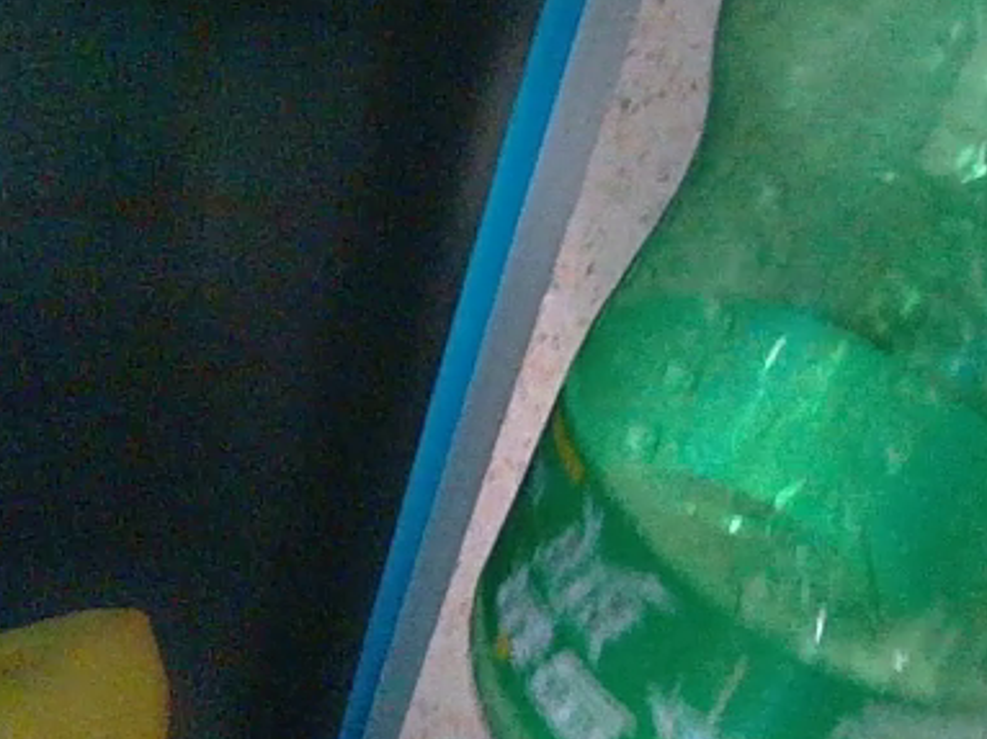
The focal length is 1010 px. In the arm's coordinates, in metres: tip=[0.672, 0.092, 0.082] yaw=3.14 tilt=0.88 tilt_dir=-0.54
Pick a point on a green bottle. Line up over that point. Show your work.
Green bottle: at (890, 477)
Spot straight below the gripper: (660, 662)
Error right in the picture: about 0.022 m
Error up in the picture: about 0.020 m
Picture right, in the arm's axes = (cos(yaw), sin(yaw)) = (cos(3.14), sin(3.14)) = (-1.000, 0.002)
Picture up, in the arm's axes = (-sin(yaw), cos(yaw)) = (-0.002, -1.000)
Move = error right * picture right + error up * picture up = 0.022 * (-1.000, 0.002) + 0.020 * (-0.002, -1.000) = (-0.022, -0.020) m
Target = tip + move = (0.672, 0.092) + (-0.022, -0.020) = (0.650, 0.072) m
Length of the move = sqrt((-0.022)^2 + (-0.020)^2) = 0.030 m
Lined up to begin with (within 0.02 m)? 0.030 >= 0.02, so no
